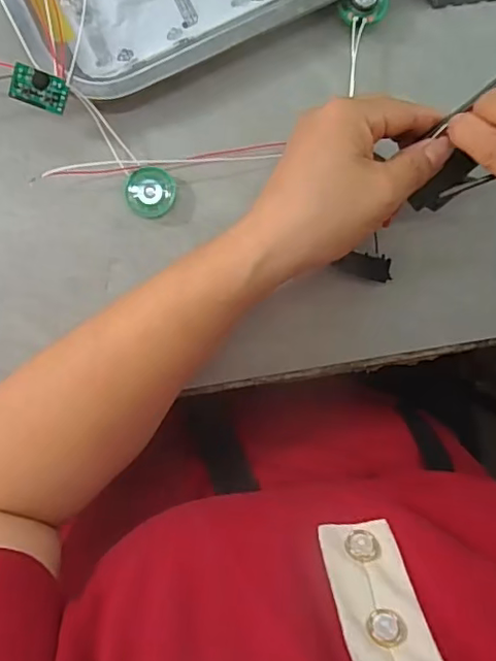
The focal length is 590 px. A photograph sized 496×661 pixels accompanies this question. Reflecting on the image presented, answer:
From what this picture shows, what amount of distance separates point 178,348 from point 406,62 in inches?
8.73

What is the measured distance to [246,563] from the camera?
24.4 cm

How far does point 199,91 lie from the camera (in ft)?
1.08

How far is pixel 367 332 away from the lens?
356 millimetres

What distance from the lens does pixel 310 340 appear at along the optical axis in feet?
1.15

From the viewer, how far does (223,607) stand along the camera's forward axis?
9.05 inches

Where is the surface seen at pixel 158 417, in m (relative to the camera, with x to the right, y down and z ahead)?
(-0.047, 0.043, 0.313)

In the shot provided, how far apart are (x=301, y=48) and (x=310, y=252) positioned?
0.482 feet

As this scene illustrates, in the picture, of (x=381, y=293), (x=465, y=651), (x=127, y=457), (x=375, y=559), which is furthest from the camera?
(x=381, y=293)

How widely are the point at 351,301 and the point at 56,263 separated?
0.17m

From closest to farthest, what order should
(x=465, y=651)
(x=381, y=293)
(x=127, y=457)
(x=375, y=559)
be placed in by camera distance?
1. (x=465, y=651)
2. (x=375, y=559)
3. (x=127, y=457)
4. (x=381, y=293)

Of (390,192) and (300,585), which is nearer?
(300,585)

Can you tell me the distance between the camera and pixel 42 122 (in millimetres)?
318

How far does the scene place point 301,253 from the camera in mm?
264

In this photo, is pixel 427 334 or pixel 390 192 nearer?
pixel 390 192

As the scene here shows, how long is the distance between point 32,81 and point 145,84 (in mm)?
59

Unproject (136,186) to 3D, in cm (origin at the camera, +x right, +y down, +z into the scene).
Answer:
(-6.3, -8.3, 32.5)

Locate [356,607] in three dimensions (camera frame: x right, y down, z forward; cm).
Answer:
(4.1, 10.5, 24.0)

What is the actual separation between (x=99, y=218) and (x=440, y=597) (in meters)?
0.24

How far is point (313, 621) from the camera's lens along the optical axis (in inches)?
8.89

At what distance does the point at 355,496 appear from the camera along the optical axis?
0.28 m

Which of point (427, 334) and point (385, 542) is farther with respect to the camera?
point (427, 334)

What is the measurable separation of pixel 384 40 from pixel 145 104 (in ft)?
0.48
